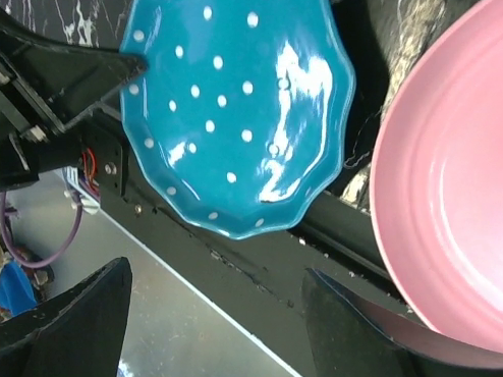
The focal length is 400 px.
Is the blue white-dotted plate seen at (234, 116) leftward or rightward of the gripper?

I'm going with right.

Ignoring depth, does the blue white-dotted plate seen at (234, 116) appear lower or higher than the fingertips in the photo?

The blue white-dotted plate seen at (234, 116) is higher in the photo.

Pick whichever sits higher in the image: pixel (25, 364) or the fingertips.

The fingertips are higher in the image.

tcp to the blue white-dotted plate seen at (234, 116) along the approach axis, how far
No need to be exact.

Looks like 16 cm.

